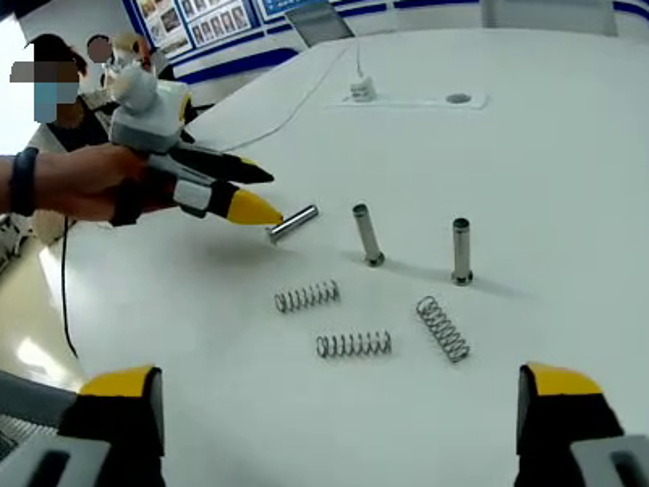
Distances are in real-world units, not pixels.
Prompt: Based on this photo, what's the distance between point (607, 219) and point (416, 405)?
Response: About 23.1cm

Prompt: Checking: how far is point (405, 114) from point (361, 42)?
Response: About 67.2cm

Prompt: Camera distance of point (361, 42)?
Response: About 96.9cm

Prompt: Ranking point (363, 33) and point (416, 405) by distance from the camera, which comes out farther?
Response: Point (363, 33)

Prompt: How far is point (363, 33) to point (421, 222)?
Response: About 236.3cm

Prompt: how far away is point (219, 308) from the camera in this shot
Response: About 30.4cm

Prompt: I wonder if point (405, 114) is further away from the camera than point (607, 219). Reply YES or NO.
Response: YES

